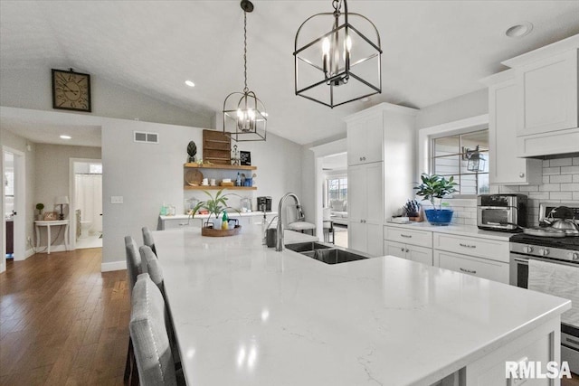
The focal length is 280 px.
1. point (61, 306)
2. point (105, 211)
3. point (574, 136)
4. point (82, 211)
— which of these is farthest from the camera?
point (82, 211)

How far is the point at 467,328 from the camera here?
846 mm

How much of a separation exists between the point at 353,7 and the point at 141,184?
440cm

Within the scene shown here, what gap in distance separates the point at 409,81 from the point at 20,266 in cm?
691

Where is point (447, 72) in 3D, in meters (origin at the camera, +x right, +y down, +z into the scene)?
(1.67, -1.27, 2.96)

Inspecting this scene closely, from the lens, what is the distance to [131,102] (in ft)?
17.8

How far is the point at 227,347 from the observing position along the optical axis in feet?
2.44

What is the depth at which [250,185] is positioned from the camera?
19.4 feet

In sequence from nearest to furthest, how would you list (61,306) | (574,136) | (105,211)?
(574,136)
(61,306)
(105,211)

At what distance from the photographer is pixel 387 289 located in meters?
1.18

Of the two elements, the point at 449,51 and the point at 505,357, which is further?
the point at 449,51

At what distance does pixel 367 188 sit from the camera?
380 cm

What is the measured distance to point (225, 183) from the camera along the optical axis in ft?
18.4

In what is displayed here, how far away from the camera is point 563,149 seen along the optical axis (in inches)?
85.5

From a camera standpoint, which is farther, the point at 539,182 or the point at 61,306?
the point at 61,306

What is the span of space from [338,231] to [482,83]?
6.34 metres

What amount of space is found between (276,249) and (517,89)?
2476 millimetres

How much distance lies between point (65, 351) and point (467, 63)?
14.7 ft

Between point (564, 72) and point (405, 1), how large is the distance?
1.33 m

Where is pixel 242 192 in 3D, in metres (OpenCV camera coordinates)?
(-1.00, -0.02, 6.03)

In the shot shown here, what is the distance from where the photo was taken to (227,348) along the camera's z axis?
0.74 m

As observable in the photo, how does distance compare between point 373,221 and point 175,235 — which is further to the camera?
point 373,221

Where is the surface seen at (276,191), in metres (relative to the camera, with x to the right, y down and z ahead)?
(-0.30, -0.04, 6.34)
